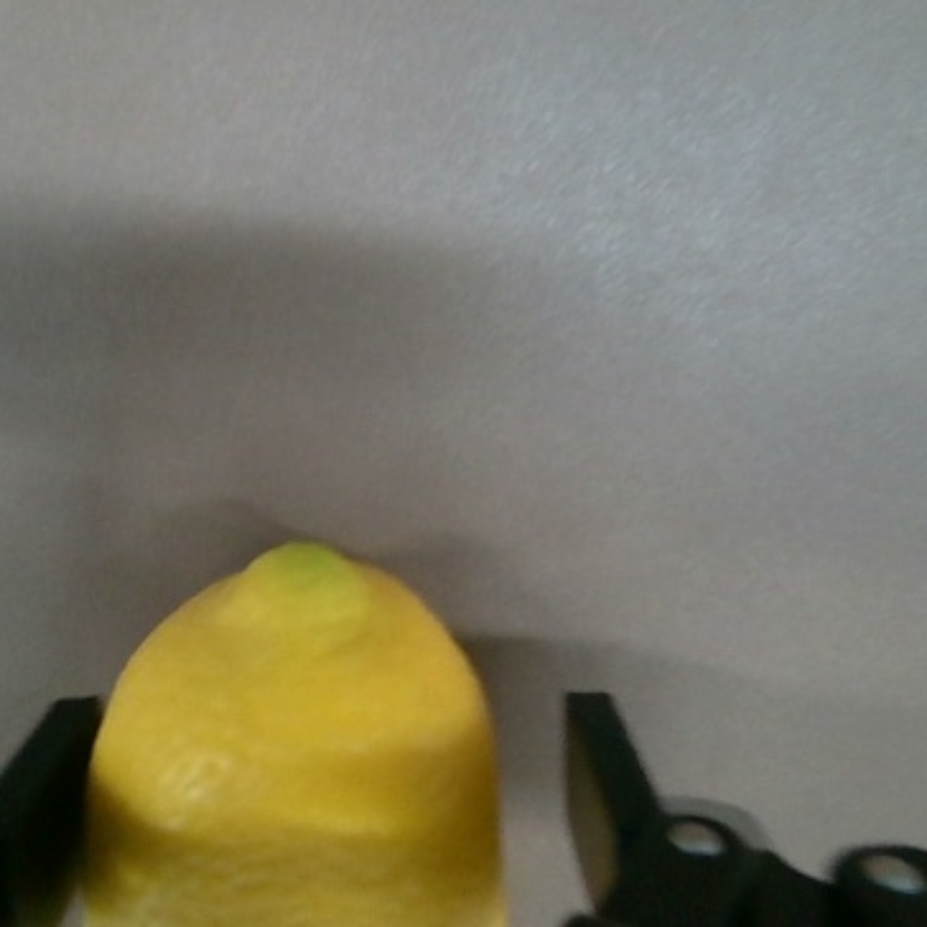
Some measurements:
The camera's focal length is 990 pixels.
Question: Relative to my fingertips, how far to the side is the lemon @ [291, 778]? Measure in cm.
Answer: Should be 0.3 cm left.

